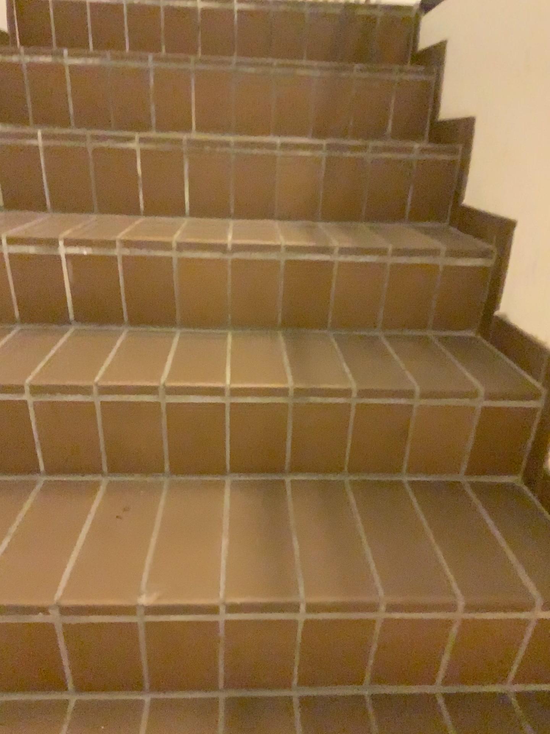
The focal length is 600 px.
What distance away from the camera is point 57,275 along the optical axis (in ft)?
3.85

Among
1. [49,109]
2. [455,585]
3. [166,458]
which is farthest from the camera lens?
[49,109]

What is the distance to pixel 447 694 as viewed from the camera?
854mm

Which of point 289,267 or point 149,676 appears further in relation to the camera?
point 289,267

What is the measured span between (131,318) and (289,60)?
90 centimetres

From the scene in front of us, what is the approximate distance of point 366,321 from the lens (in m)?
1.24

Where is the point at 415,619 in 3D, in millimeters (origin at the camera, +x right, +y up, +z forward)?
(187, -344, 798)

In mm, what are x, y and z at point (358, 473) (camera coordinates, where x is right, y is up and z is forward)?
(149, -202, 1069)

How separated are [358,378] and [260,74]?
3.19 ft

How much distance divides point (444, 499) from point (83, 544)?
1.89 ft

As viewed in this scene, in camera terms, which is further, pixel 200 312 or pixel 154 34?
pixel 154 34

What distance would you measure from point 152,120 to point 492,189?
86 cm

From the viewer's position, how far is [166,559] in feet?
2.81

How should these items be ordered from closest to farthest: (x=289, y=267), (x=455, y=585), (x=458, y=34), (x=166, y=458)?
(x=455, y=585), (x=166, y=458), (x=289, y=267), (x=458, y=34)

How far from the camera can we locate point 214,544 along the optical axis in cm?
89

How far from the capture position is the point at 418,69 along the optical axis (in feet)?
5.19

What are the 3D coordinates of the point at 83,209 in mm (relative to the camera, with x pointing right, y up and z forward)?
(-437, 342, 1383)

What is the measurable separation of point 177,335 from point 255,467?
1.02ft

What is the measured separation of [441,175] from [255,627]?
106 centimetres

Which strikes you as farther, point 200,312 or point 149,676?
point 200,312

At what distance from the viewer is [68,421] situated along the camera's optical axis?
1.00m

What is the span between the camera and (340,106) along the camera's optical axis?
62.4 inches

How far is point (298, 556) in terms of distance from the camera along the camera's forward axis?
87cm
